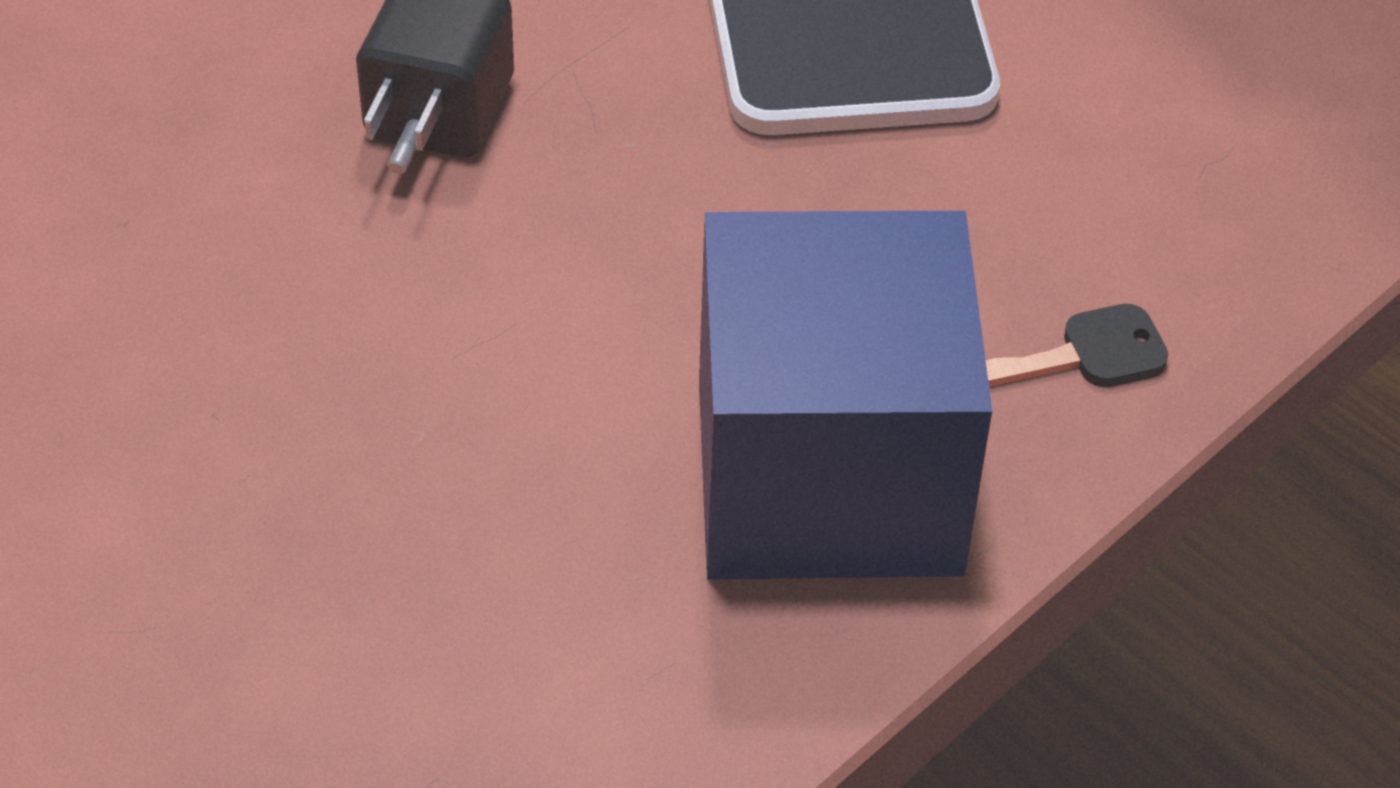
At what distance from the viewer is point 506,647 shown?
56.4 cm

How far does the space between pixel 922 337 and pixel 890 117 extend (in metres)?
0.130

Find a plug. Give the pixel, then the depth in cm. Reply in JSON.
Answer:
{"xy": [434, 75], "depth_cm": 63.7}

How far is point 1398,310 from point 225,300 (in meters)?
0.284

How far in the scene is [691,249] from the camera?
640mm

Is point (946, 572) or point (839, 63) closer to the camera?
point (946, 572)

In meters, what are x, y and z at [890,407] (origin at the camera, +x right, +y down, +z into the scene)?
(0.039, 0.003, 0.535)

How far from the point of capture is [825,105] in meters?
0.661

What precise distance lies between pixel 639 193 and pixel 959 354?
133mm

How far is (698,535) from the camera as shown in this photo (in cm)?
58.4

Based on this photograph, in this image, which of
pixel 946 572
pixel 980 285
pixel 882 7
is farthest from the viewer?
pixel 882 7

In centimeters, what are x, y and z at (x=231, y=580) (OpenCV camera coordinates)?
(-10.2, 4.0, 57.3)

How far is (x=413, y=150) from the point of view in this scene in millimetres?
645

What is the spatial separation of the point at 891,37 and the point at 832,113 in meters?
0.032

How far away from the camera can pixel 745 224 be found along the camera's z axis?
0.567 meters

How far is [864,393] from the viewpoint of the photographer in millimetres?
537

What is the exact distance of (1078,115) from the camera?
0.673 metres

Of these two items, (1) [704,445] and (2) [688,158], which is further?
(2) [688,158]
